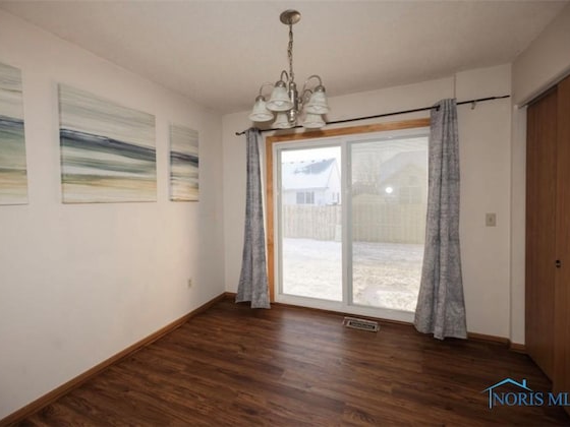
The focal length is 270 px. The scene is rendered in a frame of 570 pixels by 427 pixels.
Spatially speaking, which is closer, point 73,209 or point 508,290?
point 73,209

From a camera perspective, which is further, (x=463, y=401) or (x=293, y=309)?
(x=293, y=309)

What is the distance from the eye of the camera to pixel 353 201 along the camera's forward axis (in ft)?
10.6

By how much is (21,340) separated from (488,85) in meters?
4.17

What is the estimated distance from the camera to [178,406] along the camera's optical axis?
178cm

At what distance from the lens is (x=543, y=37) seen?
2035mm

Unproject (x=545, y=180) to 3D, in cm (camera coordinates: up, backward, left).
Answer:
(25, -217, -196)

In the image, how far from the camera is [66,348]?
6.22 ft

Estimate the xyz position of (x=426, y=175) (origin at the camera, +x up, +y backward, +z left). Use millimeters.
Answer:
(401, -2936, -1477)

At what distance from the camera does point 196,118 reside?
3.22 m

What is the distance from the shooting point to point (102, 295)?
84.4 inches

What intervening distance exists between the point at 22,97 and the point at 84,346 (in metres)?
1.81

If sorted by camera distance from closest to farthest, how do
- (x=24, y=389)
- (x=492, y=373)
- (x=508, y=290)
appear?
(x=24, y=389)
(x=492, y=373)
(x=508, y=290)

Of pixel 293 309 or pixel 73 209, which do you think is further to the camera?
pixel 293 309

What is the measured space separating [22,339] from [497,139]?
158 inches

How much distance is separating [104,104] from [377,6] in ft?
6.93

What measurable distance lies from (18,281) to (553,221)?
368cm

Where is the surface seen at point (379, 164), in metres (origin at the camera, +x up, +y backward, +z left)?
(0.55, -3.11, -1.05)

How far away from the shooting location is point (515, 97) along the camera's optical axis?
245 cm

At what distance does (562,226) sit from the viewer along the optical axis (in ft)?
6.10

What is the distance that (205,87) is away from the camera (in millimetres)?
2816

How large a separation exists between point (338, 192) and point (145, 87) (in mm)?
2327

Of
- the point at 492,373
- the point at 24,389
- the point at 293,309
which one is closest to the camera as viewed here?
the point at 24,389
